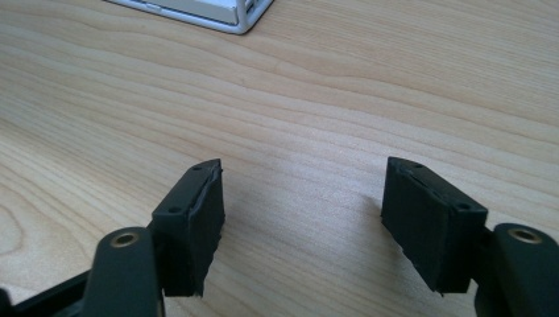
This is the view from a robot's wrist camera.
In this picture, how far from the camera is the surface at (215, 167)?
about 8.5 cm
the depth at the surface at (489, 138)?
about 12.5 cm
How far does the surface at (172, 36) lie from the point of view of this shot?
about 16.1 cm
How far from the camera would you say the surface at (481, 101) is?
about 13.6 cm
